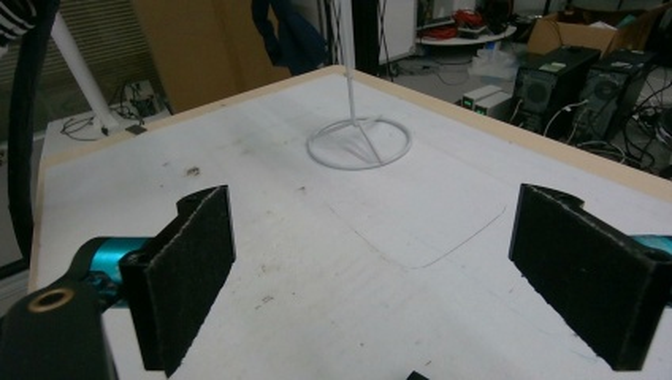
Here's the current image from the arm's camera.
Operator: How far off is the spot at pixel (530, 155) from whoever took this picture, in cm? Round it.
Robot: It's 40 centimetres away.
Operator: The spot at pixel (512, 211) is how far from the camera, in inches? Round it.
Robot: Close to 13 inches.
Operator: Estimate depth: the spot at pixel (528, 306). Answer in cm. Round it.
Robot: The camera is 25 centimetres from the spot at pixel (528, 306).
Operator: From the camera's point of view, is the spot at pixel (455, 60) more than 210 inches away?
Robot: No
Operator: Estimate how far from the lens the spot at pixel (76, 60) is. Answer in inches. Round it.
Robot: I'd say 78 inches.
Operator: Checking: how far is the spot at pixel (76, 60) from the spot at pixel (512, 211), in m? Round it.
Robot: Somewhere around 2.47 metres.
